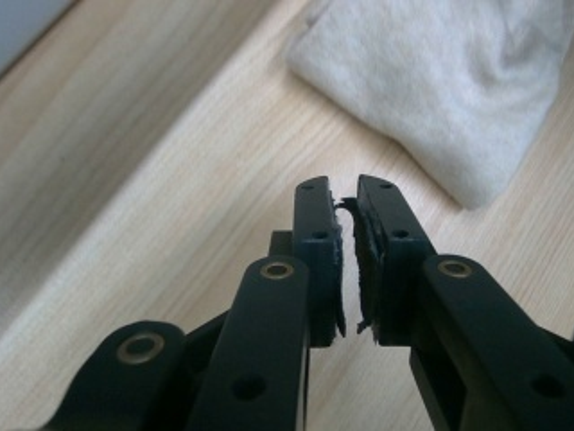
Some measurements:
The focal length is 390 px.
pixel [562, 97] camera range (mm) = 152
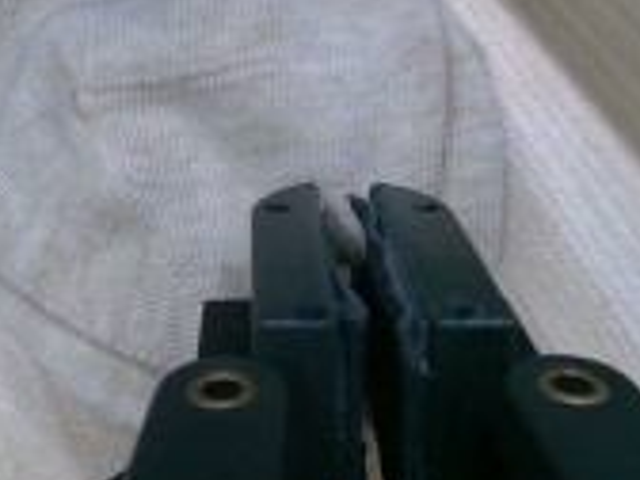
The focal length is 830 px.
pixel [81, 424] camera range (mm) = 117
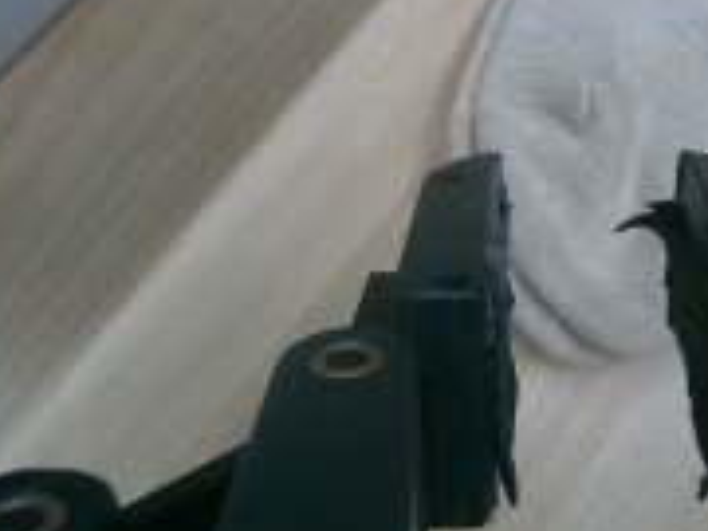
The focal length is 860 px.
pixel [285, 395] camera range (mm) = 72
